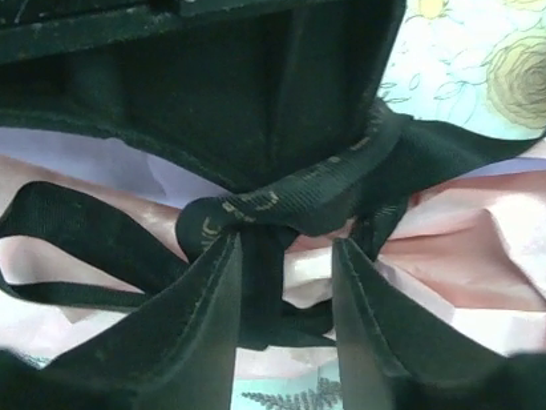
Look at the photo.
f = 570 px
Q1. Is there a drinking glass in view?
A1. No, there is no drinking glass in view.

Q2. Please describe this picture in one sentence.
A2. Two dark gripper fingers reach toward a bundle of black fabric and straps lying on pale pink cloth, with a light blue floral-patterned surface showing beneath.

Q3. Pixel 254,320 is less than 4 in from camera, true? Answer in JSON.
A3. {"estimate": false}

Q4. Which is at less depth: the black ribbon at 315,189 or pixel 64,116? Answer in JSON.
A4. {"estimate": "pixel 64,116"}

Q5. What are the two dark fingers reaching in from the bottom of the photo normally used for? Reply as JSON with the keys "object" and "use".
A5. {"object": "gripper fingers", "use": "grasping and holding objects"}

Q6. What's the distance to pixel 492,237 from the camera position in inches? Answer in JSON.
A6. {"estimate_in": 6.4}

